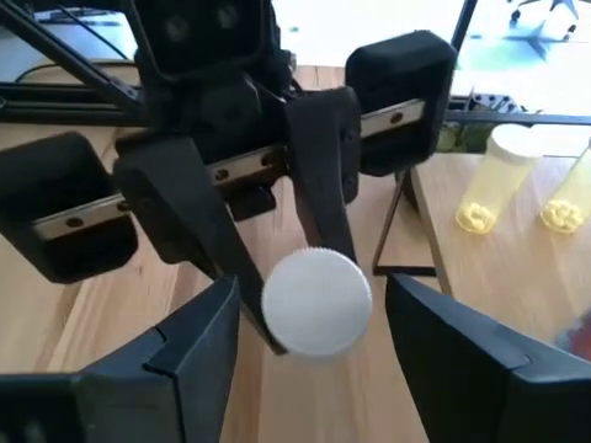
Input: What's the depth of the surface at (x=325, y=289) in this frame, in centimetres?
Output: 9.4 cm
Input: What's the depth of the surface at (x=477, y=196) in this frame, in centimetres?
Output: 23.1 cm
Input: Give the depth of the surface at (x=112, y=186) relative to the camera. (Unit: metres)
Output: 0.139 m
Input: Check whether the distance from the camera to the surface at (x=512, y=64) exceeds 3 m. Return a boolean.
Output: False
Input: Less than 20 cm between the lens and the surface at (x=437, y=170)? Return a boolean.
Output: False
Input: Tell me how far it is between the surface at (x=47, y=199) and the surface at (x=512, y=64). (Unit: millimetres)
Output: 2890 mm
